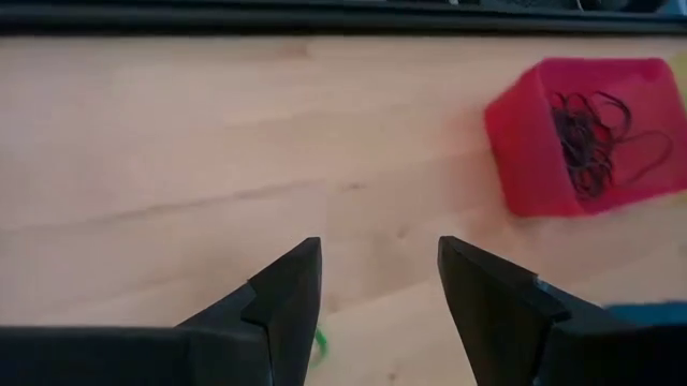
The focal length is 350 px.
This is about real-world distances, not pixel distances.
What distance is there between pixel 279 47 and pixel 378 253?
6.77 inches

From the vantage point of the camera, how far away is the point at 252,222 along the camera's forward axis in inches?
9.17

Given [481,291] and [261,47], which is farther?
[261,47]

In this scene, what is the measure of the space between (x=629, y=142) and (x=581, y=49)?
0.118 m

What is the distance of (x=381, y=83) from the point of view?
11.37 inches

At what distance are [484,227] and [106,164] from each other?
28.4 cm

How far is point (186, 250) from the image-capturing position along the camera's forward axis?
0.216m

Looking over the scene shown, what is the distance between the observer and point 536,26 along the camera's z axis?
1.148 ft

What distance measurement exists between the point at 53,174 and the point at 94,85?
60 mm

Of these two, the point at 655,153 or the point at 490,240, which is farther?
the point at 655,153

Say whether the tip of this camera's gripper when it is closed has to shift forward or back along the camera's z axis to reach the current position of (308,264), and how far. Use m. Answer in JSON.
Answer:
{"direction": "back", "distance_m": 0.025}

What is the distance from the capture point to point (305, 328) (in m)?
0.086

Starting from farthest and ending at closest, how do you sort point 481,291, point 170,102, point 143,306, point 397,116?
point 397,116 > point 170,102 > point 143,306 > point 481,291

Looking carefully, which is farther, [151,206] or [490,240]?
[490,240]

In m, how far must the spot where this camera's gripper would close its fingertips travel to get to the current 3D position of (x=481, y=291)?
0.037

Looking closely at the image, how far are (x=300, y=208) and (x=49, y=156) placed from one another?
15.0cm

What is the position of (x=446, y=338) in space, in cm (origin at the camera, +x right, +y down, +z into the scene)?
(7.7, 11.0, 26.9)

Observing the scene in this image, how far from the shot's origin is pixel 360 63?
0.932 ft

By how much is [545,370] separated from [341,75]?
25.5 cm

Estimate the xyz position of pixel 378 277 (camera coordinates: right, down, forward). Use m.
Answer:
(0.024, 0.060, 0.258)

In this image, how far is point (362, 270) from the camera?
0.254 m

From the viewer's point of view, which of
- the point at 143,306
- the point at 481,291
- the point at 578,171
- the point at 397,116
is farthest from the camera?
the point at 578,171

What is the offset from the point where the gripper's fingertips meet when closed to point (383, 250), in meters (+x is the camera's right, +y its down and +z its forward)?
(0.018, 0.021, 0.153)

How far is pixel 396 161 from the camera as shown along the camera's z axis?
0.922 feet

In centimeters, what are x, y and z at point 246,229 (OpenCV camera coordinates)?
(-6.6, 2.2, 23.0)

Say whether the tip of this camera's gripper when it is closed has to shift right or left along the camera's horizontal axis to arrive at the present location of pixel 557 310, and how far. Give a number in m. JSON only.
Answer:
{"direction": "right", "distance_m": 0.028}

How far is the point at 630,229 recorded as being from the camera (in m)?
0.372
